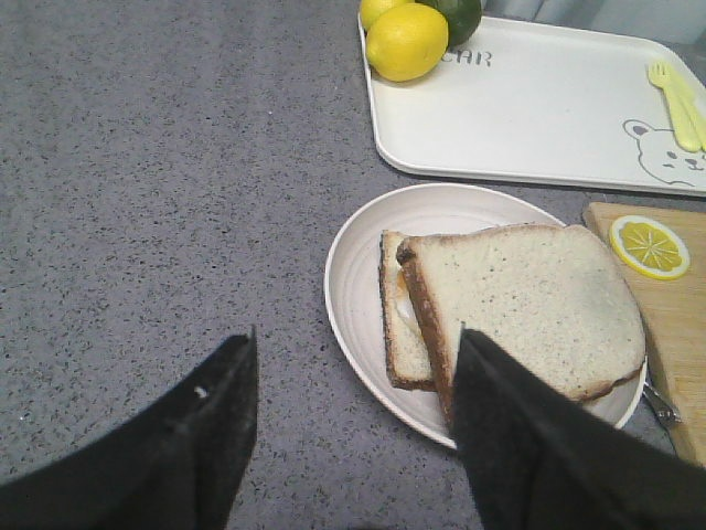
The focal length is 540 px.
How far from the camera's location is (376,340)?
0.322 m

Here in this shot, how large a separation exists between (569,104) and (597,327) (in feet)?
0.979

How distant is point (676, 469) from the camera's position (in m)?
0.067

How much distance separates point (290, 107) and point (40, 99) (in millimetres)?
191

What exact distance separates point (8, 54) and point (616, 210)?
0.503 meters

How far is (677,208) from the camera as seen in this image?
46.7cm

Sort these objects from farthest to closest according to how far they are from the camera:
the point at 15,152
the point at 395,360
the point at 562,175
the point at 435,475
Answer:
the point at 562,175
the point at 15,152
the point at 395,360
the point at 435,475

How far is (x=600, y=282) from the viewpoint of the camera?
335 millimetres

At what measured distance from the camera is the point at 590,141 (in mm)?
506

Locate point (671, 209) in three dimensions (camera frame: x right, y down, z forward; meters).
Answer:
(0.270, -0.026, 0.464)

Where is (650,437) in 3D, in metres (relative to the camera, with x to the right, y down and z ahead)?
(0.173, 0.115, 0.318)

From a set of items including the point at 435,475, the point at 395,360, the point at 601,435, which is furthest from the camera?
the point at 395,360

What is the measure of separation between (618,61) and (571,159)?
215mm

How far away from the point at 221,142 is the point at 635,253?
1.039 feet

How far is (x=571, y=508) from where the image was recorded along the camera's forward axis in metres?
0.070

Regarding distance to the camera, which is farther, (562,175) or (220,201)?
(562,175)

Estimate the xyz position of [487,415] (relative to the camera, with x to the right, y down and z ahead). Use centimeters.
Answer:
(2.3, 3.1, 9.6)

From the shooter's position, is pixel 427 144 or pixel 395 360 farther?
pixel 427 144

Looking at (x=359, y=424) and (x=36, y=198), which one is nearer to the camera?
(x=359, y=424)

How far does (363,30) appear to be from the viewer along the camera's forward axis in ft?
1.795

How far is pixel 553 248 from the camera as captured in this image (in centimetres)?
33.2

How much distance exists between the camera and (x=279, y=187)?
0.398 meters

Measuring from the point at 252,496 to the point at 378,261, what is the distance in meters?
0.163
